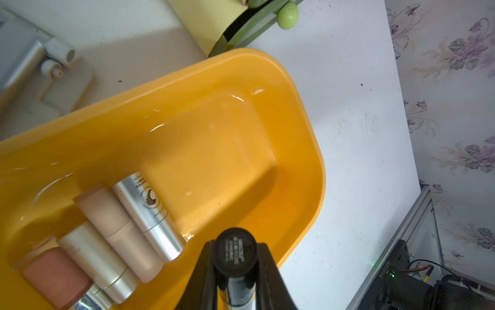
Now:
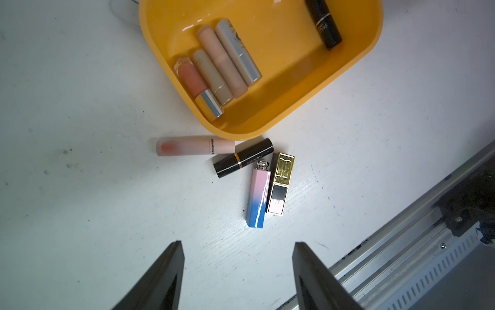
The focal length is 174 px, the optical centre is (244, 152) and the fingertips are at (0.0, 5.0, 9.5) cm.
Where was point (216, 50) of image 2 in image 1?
[111, 223]
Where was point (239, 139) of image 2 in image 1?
out of view
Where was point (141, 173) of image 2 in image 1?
out of view
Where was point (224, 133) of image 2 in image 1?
out of view
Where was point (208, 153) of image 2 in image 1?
out of view
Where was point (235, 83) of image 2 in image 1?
[144, 263]
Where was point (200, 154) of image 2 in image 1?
out of view
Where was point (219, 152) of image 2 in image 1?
out of view
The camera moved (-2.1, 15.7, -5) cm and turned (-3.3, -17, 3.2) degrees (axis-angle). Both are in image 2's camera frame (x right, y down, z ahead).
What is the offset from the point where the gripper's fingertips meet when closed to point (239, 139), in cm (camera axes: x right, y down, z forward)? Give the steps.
Match in image 1: out of view, so can't triangulate
Depth by eye ≈ 16.5 cm
Right of the camera = (x − centre x) × depth ÷ focal length = (239 − 244) × 16.5 ÷ 174 = -0.5 cm
Down from the camera = (y − centre y) × depth ÷ focal length = (139 − 152) × 16.5 ÷ 174 = -1.2 cm
Offset = (right, down, depth) − fingertips = (-0.5, -1.2, 16.5) − (0.0, 5.0, 9.5) = (-0.5, -6.2, 7.0) cm
Between the fingers? no
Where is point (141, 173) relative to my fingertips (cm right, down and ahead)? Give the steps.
Match in image 1: out of view, so can't triangulate
Depth by eye ≈ 20.9 cm
Right of the camera = (x − centre x) × depth ÷ focal length = (141 − 244) × 20.9 ÷ 174 = -12.4 cm
Down from the camera = (y − centre y) × depth ÷ focal length = (173 − 152) × 20.9 ÷ 174 = 2.5 cm
Offset = (right, down, depth) − fingertips = (-12.4, 2.5, 20.9) − (0.0, 5.0, 9.5) = (-12.4, -2.5, 11.4) cm
Between the fingers? no
